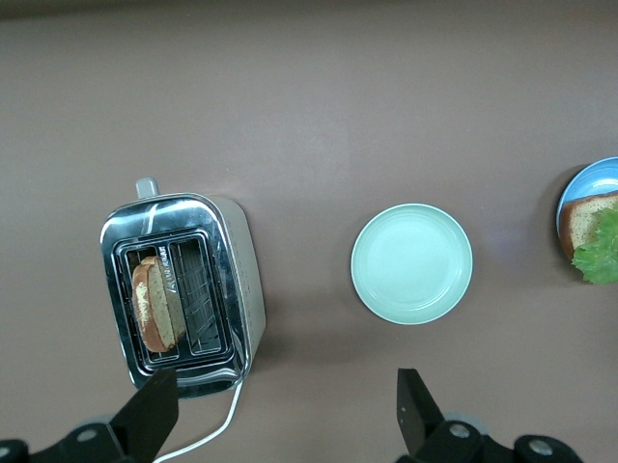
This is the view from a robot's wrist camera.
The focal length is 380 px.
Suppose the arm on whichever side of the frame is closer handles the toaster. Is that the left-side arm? Yes.
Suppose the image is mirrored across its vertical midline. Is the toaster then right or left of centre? Right.
